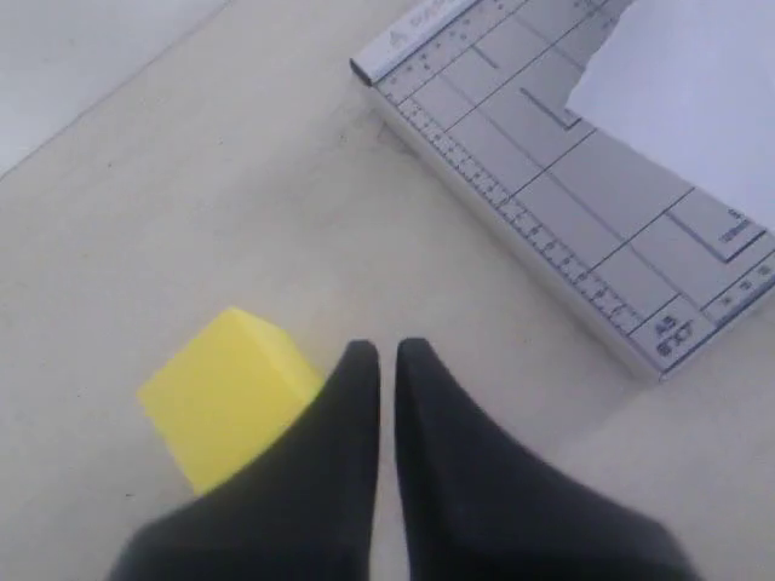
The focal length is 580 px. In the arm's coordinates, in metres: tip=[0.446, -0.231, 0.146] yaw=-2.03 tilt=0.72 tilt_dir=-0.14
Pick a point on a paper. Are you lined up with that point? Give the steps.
Paper: pixel (679, 84)
Spot straight below the gripper: (463, 436)
Offset right in the picture ≈ 0.109 m
Offset up in the picture ≈ 0.159 m
Picture right, in the arm's axes = (cos(yaw), sin(yaw)) = (cos(-2.03), sin(-2.03)) = (-0.443, -0.896)
Picture up, in the arm's axes = (-sin(yaw), cos(yaw)) = (0.896, -0.443)
Move = offset right × picture right + offset up × picture up = 0.109 × (-0.443, -0.896) + 0.159 × (0.896, -0.443) = (0.094, -0.168) m
New position = tip + move = (0.446, -0.231) + (0.094, -0.168) = (0.540, -0.399) m
Distance to move = √(0.094² + (-0.168)²) = 0.193 m
Lined up (within 0.02 m)? 0.193 ≥ 0.02, so no
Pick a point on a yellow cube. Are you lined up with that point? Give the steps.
Yellow cube: pixel (240, 381)
Spot straight below the gripper: (463, 436)
Offset right in the picture ≈ -0.091 m
Offset up in the picture ≈ 0.020 m
Picture right, in the arm's axes = (cos(yaw), sin(yaw)) = (cos(-2.03), sin(-2.03)) = (-0.443, -0.896)
Picture up, in the arm's axes = (-sin(yaw), cos(yaw)) = (0.896, -0.443)
Move = offset right × picture right + offset up × picture up = -0.091 × (-0.443, -0.896) + 0.020 × (0.896, -0.443) = (0.058, 0.073) m
New position = tip + move = (0.446, -0.231) + (0.058, 0.073) = (0.504, -0.158) m
Distance to move = √(0.058² + 0.073²) = 0.093 m
Lined up (within 0.02 m)? 0.093 ≥ 0.02, so no
